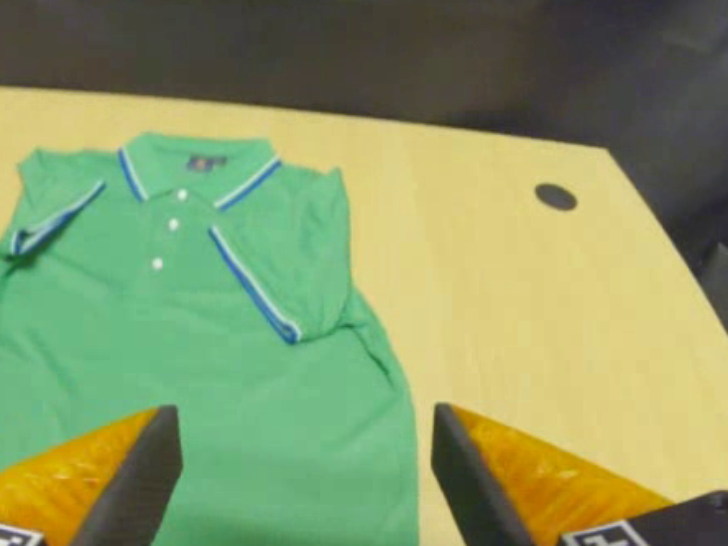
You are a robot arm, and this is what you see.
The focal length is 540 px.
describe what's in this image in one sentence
A green polo shirt with blue and white trim is laid out on a light wood-toned table, with the gripper's two orange and black fingers in the foreground.
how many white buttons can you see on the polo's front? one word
Three
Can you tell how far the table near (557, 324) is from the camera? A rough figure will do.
17 inches.
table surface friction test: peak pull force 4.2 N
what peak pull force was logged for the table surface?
4.2 N
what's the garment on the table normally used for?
Wearing on the upper body
